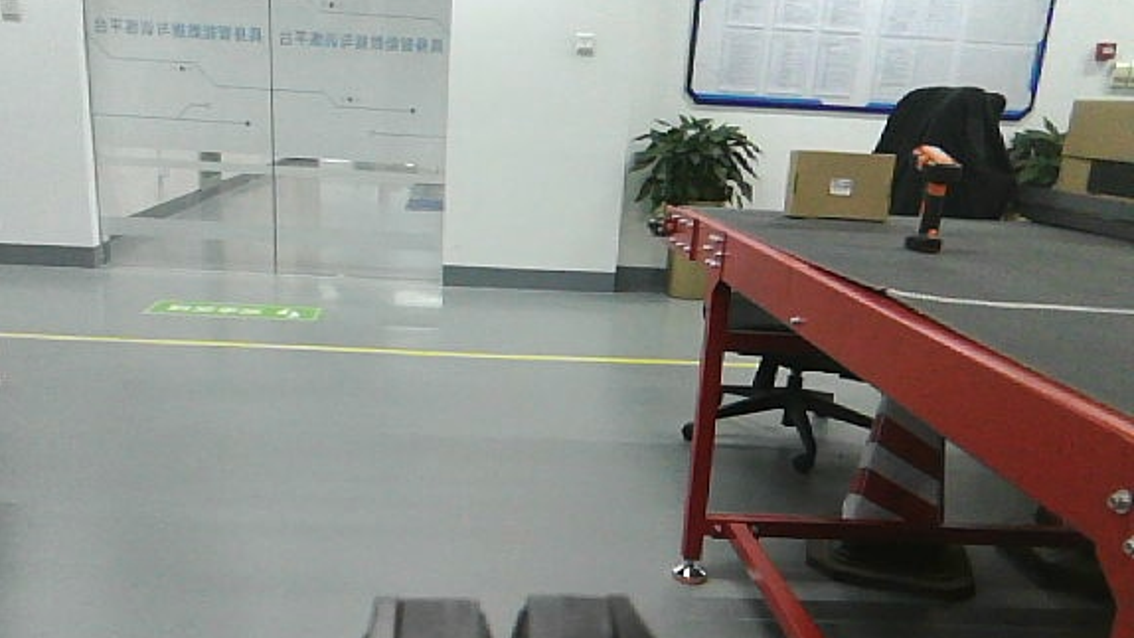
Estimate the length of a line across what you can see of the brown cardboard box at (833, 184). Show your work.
Physical span ≈ 22.7 cm
Opposite edges: (788, 182), (890, 188)
Span in pixels = √((890 - 788)² + (188 - 182)²) = 102 px
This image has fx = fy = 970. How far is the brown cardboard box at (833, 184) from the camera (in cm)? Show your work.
Distance = focal length × physical span / span in pixels = 970 × 22.7 / 102 = 215.9 cm
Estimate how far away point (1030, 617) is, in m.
2.082
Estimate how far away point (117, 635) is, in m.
1.835
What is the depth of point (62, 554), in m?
2.130
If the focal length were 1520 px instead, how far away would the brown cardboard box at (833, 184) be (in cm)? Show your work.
Distance = focal length × physical span / span in pixels = 1520 × 22.7 / 102 = 338.3 cm
